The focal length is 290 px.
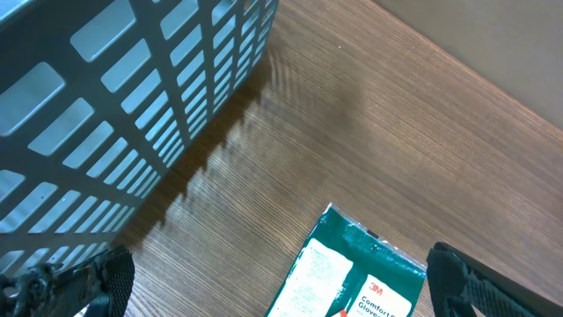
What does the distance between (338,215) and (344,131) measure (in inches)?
4.33

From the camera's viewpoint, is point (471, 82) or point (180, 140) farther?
point (471, 82)

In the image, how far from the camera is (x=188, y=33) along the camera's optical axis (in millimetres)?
161

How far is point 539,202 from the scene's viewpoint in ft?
1.24

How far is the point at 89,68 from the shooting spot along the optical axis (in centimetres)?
11.1

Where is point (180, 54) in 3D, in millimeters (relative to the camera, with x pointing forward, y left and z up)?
(166, 60, 62)

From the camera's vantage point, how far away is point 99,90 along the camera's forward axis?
12.3 centimetres

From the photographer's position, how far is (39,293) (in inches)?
2.50

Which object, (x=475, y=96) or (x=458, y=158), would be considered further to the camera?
(x=475, y=96)

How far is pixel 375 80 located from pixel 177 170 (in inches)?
11.49

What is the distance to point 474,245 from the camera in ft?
1.14

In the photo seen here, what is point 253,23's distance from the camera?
24.4 centimetres

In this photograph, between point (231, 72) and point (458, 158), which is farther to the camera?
point (458, 158)

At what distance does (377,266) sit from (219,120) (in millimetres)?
250

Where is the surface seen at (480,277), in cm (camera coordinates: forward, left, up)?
(7.1, -5.0, -3.0)

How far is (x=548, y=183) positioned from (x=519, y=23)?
218mm

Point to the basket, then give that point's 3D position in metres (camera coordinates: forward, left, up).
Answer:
(133, 106), at (0.154, 0.081, 0.029)

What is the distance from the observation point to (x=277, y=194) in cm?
33.4
